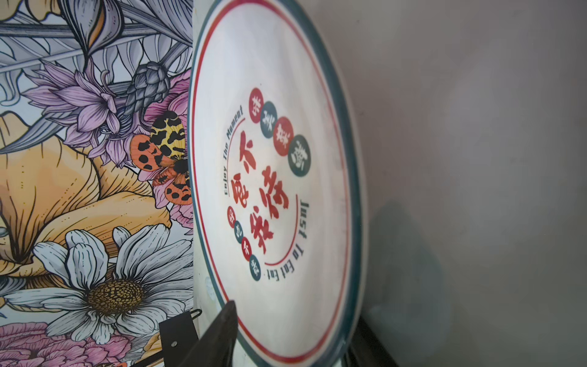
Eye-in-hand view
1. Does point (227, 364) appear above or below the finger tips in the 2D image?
below
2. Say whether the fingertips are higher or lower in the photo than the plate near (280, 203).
lower
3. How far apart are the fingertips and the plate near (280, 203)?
0.051 m
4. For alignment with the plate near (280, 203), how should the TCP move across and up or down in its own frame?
0.003 m left; 0.031 m up
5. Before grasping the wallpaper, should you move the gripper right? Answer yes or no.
no
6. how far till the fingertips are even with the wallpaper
0.197 m
